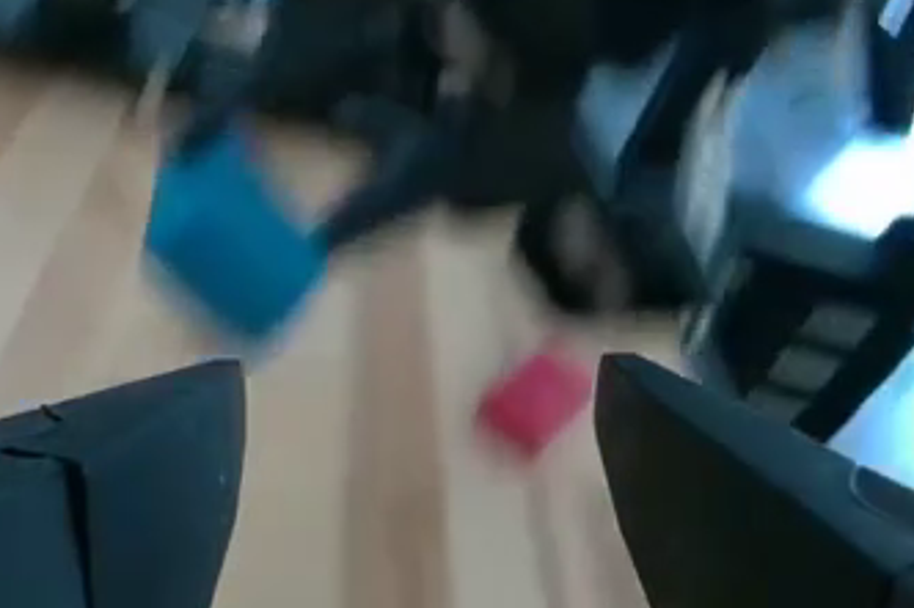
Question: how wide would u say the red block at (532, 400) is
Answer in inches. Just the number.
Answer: 1.2

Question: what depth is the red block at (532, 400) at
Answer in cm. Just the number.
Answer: 38.7

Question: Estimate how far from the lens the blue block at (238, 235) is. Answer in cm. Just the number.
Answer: 15.9

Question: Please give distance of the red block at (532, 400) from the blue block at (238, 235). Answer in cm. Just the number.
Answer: 25.9

